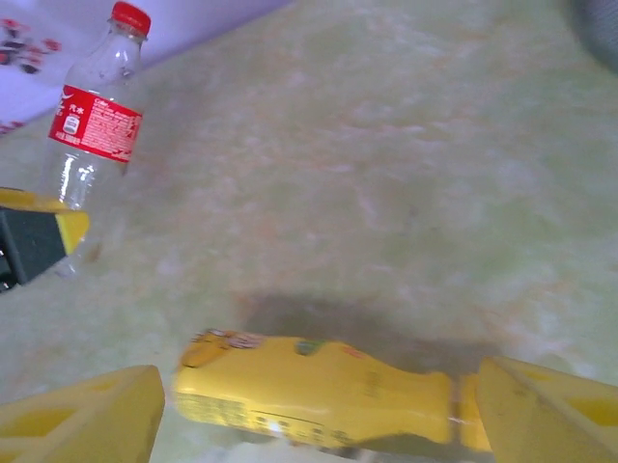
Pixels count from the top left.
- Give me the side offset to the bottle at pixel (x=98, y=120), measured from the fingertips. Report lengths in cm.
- Left by 17.4 cm.
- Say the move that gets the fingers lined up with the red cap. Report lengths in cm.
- Left by 15.4 cm; up by 10.7 cm.
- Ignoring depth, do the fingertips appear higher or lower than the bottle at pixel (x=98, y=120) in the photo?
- Lower.
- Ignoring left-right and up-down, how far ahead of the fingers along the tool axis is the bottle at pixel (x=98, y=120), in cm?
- 24.2 cm.
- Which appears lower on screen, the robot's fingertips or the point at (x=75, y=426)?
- The point at (x=75, y=426).
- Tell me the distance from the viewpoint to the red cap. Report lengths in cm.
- 30.5 cm.
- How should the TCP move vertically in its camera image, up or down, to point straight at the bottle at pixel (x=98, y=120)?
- Up.
